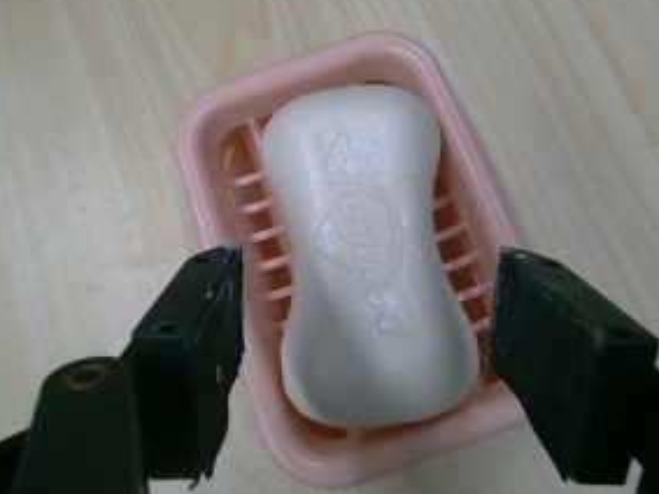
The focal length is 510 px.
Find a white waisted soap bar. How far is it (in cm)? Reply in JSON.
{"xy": [378, 343], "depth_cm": 12.1}
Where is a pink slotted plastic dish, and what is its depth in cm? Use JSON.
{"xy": [334, 457], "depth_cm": 12.9}
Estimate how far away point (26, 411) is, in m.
0.169
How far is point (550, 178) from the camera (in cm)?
17.3
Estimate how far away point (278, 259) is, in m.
0.148
